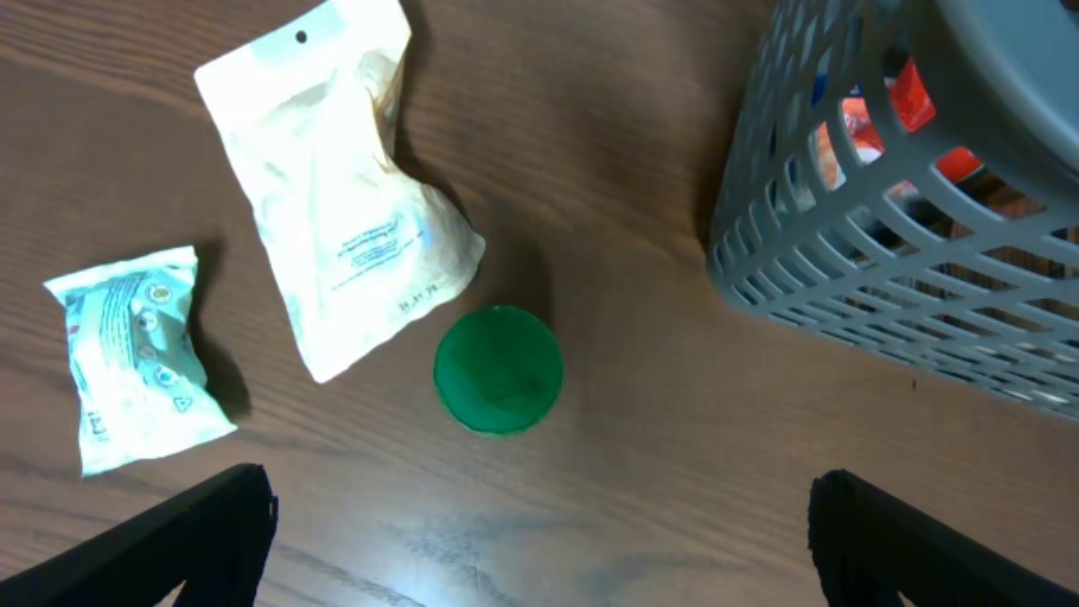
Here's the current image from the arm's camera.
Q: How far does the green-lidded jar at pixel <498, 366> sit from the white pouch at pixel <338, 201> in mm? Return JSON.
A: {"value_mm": 153}
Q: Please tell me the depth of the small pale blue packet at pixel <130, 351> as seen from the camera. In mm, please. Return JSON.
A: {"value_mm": 292}
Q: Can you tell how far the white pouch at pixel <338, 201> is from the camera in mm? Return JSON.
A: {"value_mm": 335}
